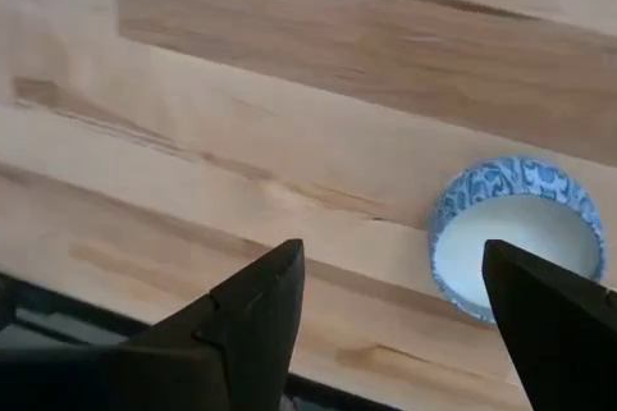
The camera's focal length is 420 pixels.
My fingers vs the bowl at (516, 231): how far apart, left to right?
About 4.3 cm right.
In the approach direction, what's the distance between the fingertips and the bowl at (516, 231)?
Still 3.4 cm.
